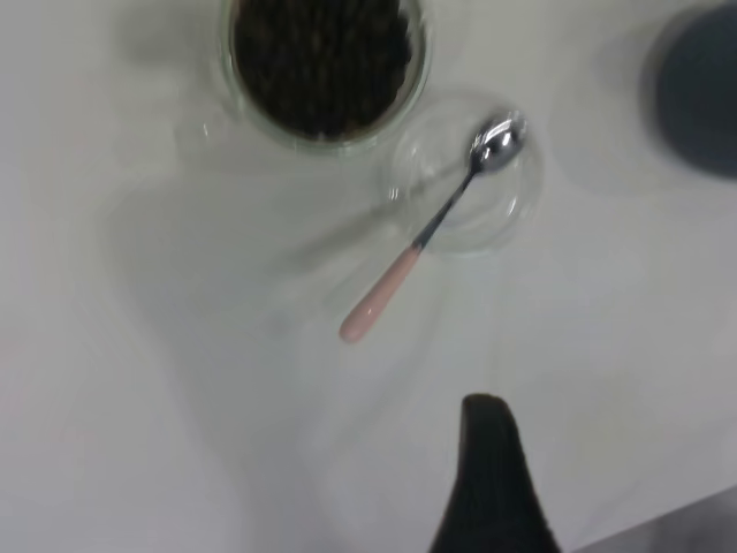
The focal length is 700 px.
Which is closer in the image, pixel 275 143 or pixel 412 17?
pixel 412 17

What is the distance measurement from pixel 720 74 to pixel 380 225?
204mm

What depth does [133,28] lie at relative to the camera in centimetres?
35.0

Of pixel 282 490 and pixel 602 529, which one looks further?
pixel 602 529

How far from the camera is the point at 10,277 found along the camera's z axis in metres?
0.38

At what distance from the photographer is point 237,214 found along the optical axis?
0.39 meters

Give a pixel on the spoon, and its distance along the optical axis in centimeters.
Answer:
[397,278], 41.1 centimeters

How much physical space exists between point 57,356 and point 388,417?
193mm

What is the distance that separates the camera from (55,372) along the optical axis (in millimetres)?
395

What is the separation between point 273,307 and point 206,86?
0.12 meters

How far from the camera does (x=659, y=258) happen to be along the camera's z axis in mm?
433

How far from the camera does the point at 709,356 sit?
1.503 feet

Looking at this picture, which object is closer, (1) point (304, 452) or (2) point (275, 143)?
(2) point (275, 143)

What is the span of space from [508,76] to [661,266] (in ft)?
0.50

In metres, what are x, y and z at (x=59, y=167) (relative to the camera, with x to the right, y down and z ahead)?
(-0.162, -0.060, 0.364)

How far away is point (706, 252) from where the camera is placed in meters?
0.44

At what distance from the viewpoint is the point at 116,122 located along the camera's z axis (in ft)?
1.19

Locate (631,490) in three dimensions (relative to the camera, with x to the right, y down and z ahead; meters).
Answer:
(0.172, 0.139, 0.480)
